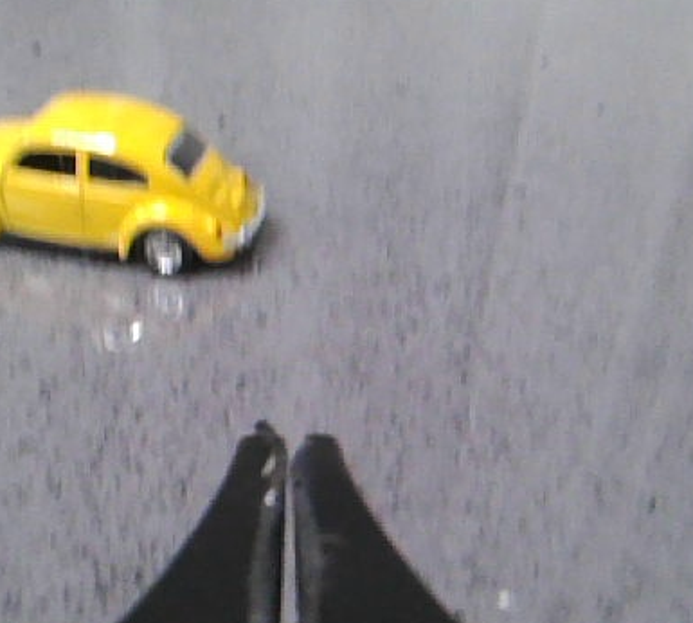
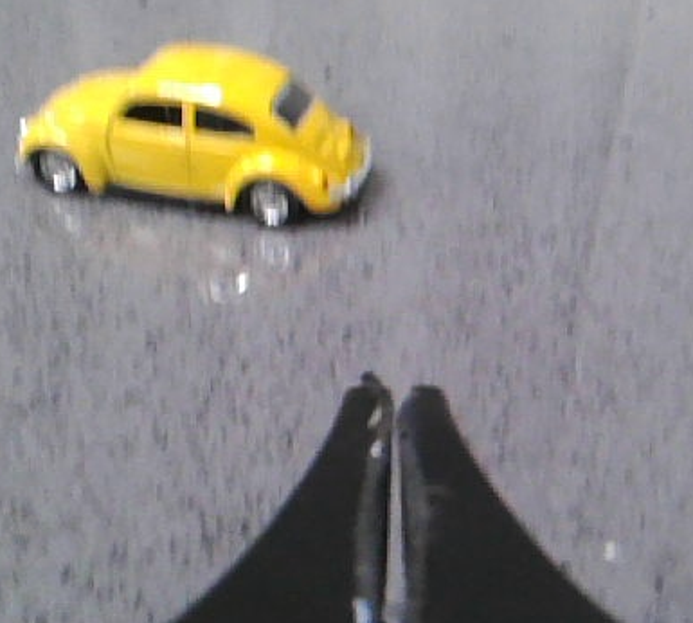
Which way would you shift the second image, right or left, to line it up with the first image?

left

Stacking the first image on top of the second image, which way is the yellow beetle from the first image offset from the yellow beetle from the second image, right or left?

left

